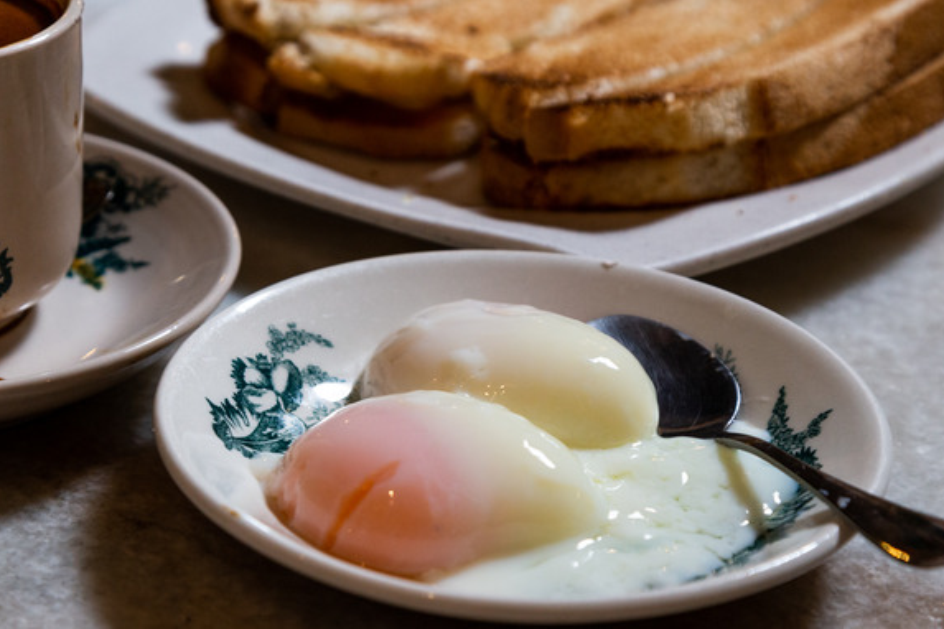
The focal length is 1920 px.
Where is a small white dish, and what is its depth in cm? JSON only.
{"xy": [378, 300], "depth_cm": 38.6}
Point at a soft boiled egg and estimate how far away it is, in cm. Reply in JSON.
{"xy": [432, 484], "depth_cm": 32.1}
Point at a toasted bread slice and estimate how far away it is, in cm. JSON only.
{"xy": [788, 66], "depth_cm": 48.5}
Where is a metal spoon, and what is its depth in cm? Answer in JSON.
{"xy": [719, 404], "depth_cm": 35.6}
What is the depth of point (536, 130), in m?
0.467
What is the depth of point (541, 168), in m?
0.468
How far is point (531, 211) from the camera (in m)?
0.471
